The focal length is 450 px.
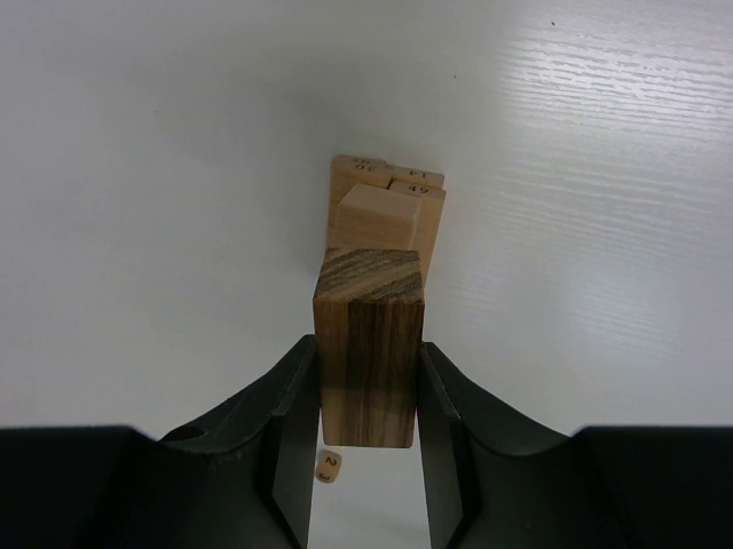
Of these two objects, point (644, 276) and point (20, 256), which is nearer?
point (644, 276)

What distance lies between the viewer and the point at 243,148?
0.228 metres

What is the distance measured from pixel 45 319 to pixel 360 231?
270 mm

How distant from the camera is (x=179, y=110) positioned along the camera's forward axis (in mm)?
225

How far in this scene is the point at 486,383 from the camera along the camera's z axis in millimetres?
268

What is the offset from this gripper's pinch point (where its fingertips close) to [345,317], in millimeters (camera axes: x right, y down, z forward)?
(-5, -12, -28)

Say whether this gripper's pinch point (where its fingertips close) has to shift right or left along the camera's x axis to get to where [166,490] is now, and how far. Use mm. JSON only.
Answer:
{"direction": "left", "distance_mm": 18}

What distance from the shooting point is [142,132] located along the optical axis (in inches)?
9.23

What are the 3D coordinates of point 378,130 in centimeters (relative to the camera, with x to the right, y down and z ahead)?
(0.2, -7.0, 21.1)

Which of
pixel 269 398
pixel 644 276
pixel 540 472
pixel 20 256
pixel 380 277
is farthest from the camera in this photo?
pixel 20 256

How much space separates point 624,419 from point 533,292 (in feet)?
0.334

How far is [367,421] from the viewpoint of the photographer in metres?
0.140

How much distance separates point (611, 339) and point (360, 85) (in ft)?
0.597

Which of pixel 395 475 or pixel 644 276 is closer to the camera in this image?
pixel 644 276

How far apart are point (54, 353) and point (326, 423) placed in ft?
0.968

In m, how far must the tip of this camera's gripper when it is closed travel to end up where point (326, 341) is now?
0.026

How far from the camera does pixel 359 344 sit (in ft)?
0.410

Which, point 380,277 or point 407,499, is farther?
point 407,499

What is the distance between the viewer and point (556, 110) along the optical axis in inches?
7.58

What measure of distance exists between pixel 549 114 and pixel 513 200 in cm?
4.1

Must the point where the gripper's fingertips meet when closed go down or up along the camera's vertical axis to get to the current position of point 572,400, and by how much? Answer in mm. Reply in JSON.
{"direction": "down", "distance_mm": 49}

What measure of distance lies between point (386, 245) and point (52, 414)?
35.4cm

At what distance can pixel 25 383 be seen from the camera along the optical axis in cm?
35.7

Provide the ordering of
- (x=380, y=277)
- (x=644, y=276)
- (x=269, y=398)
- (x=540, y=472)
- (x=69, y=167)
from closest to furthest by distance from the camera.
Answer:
1. (x=540, y=472)
2. (x=269, y=398)
3. (x=380, y=277)
4. (x=644, y=276)
5. (x=69, y=167)

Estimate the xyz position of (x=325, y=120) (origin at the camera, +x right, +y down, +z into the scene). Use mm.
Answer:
(-23, -76, 213)

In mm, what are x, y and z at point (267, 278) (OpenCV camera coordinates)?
(-63, -1, 263)

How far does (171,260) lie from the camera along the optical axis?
0.887 ft
